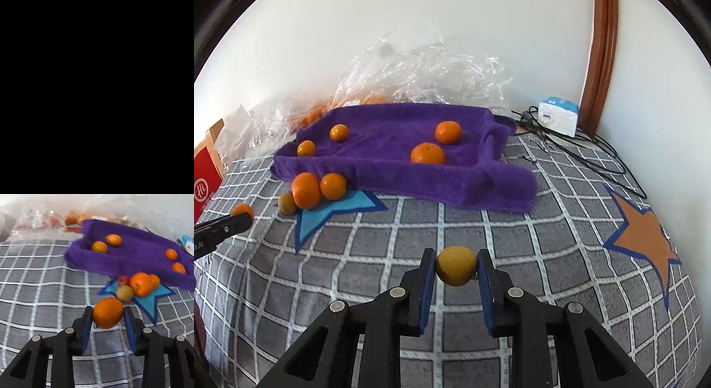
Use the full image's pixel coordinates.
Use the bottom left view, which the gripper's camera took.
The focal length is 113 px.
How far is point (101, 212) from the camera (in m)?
0.37
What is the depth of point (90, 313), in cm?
10.0
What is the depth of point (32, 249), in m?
0.22
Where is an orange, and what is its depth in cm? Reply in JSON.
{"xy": [107, 312], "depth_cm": 10.0}
